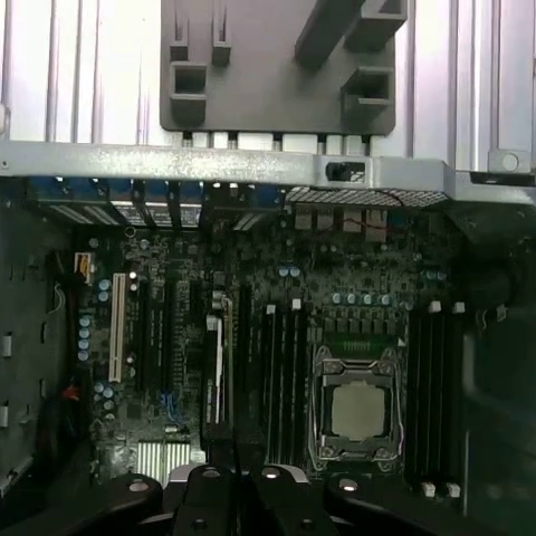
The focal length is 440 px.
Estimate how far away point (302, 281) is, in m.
0.368
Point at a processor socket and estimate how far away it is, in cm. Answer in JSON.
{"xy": [356, 408], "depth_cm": 35.9}
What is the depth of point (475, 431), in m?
0.354
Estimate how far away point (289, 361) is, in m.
0.364
